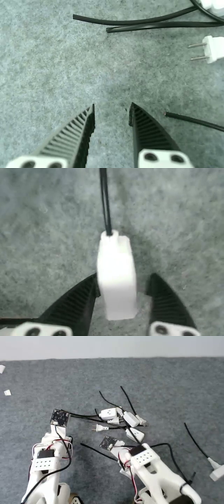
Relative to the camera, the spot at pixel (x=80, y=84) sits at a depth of 169 mm.
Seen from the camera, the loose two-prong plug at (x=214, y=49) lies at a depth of 141 mm.
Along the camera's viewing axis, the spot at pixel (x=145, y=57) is 164 mm out.
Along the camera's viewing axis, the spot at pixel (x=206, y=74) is 151 mm out.
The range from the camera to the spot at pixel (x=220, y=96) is 145 mm.
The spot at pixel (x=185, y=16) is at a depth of 165 mm.
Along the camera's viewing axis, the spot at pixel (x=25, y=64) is 185 mm out.
